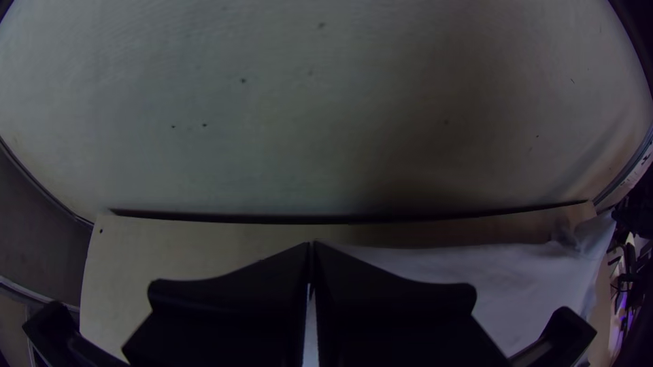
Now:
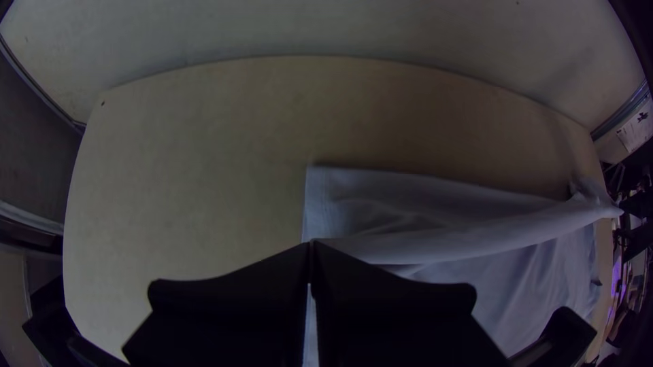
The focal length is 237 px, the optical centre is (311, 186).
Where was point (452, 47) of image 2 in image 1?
[460, 194]
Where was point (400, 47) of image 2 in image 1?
[403, 204]
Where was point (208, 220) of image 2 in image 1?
out of view
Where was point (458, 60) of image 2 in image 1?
[464, 203]
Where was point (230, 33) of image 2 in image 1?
[219, 195]
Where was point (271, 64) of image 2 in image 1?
[263, 232]
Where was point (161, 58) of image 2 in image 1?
[153, 200]
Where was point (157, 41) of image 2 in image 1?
[145, 188]
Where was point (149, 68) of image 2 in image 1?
[143, 204]
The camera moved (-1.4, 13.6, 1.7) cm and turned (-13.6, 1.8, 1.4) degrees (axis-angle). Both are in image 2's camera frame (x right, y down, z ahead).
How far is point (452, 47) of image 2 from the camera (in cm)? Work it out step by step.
In image 1: (460, 194)
Lens distortion: too large to triangulate
Depth ≈ 23.7 cm
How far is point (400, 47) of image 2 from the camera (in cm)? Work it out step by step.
In image 1: (403, 204)
Lens distortion: too large to triangulate
Depth ≈ 25.2 cm
